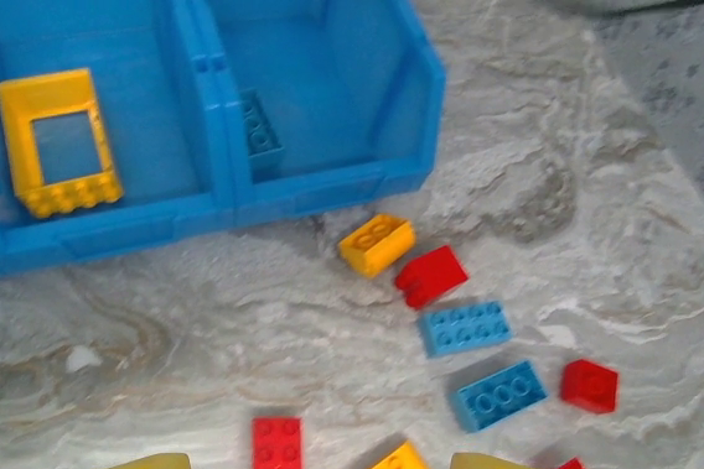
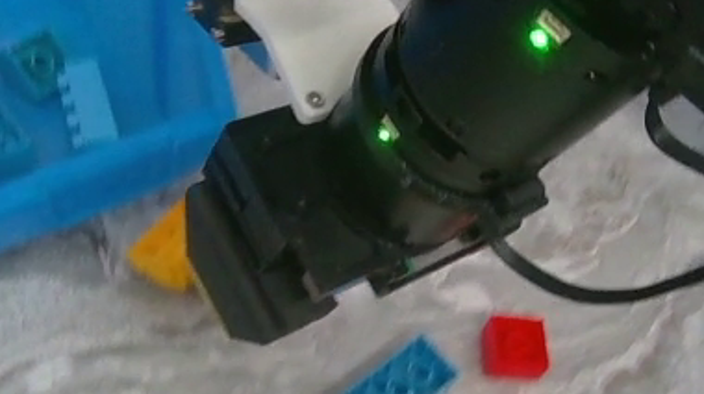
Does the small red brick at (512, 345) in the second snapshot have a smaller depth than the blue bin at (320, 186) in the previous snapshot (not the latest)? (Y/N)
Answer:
N
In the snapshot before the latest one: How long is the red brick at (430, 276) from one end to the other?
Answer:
1.9in
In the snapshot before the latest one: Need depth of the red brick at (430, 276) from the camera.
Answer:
14.1in
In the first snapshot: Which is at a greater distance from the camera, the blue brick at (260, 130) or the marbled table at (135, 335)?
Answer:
The blue brick
